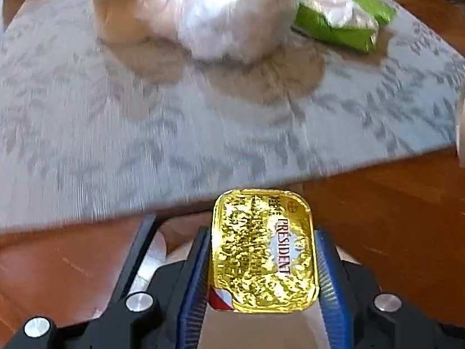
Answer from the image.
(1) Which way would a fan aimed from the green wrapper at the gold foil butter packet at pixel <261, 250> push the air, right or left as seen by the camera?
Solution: Left
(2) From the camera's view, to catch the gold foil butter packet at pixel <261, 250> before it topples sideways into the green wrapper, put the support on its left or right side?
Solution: Right
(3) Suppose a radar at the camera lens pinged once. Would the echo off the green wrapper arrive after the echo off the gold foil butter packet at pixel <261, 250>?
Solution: Yes
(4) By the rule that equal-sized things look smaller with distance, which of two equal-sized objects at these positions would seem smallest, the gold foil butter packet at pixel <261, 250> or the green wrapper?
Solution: The green wrapper
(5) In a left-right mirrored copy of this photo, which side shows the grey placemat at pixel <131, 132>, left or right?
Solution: Right
